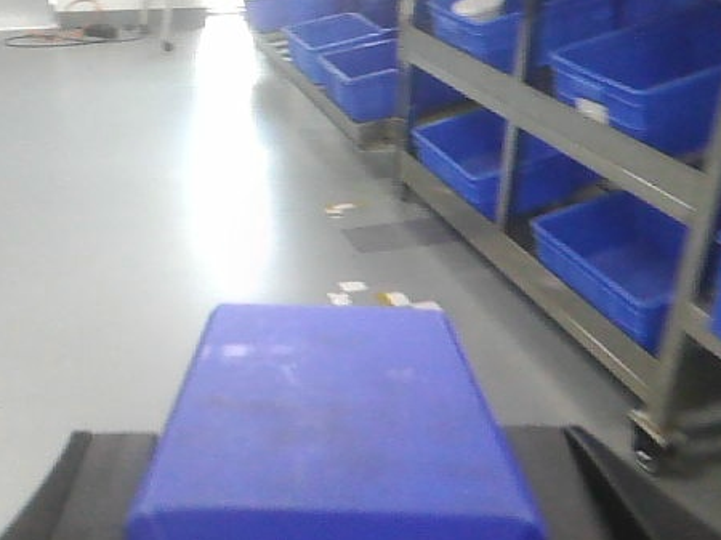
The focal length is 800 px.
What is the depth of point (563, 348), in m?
1.882
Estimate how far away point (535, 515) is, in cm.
8.0
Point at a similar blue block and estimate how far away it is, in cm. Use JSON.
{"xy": [335, 521], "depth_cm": 7.8}
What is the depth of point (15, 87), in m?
3.742
